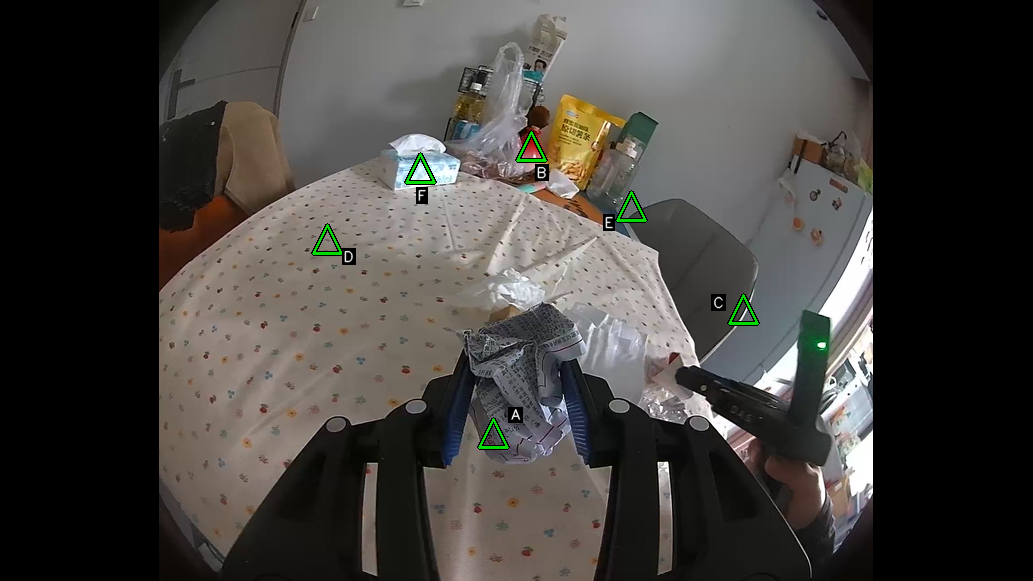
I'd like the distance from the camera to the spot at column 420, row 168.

432 millimeters

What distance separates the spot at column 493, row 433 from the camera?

98 millimeters

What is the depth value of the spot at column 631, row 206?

1002 millimeters

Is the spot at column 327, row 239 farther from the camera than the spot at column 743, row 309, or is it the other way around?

the spot at column 743, row 309

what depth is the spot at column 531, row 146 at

707 millimeters

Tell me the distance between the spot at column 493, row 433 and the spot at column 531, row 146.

763 millimeters

